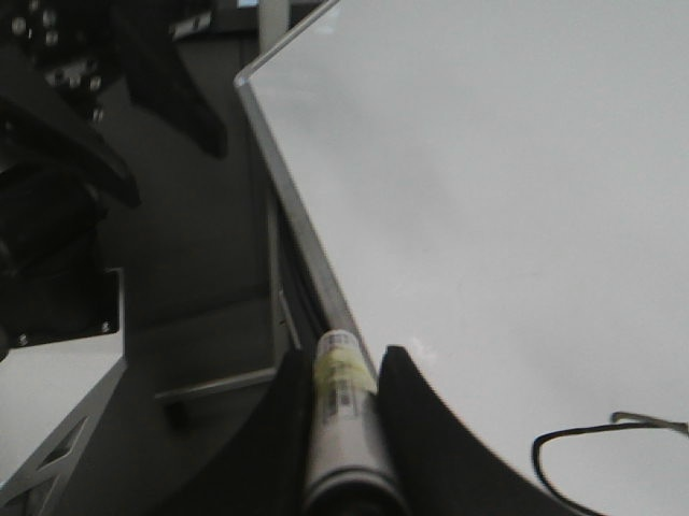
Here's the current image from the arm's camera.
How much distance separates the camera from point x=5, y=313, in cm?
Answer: It's about 44.3 centimetres away.
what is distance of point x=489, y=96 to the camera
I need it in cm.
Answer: Its depth is about 41.8 centimetres.
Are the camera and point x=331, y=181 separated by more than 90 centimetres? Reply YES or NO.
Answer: NO.
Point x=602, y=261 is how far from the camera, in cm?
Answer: Its depth is about 31.4 centimetres.
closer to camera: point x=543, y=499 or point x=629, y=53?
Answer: Point x=543, y=499, it seems.
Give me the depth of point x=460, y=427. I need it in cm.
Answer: 8.2 centimetres from the camera.
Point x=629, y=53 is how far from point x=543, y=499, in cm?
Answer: Best guess: 38.4 centimetres.
